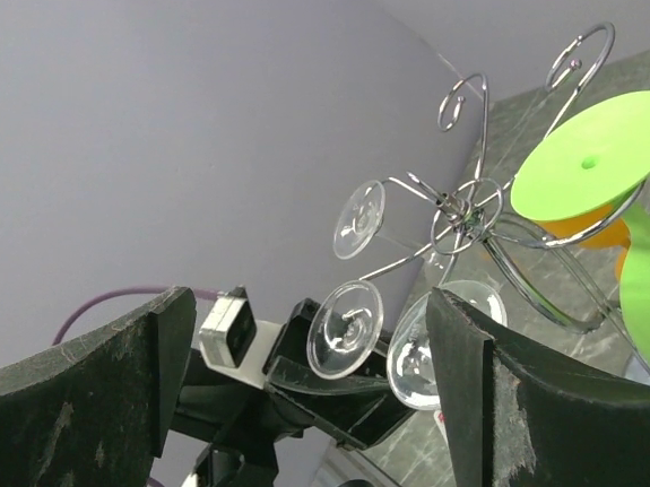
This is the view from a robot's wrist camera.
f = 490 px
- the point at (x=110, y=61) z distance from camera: 0.714 meters
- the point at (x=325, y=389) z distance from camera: 0.359 meters
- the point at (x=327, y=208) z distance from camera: 0.853 meters
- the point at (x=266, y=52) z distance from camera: 0.808 meters
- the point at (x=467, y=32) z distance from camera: 0.852 meters
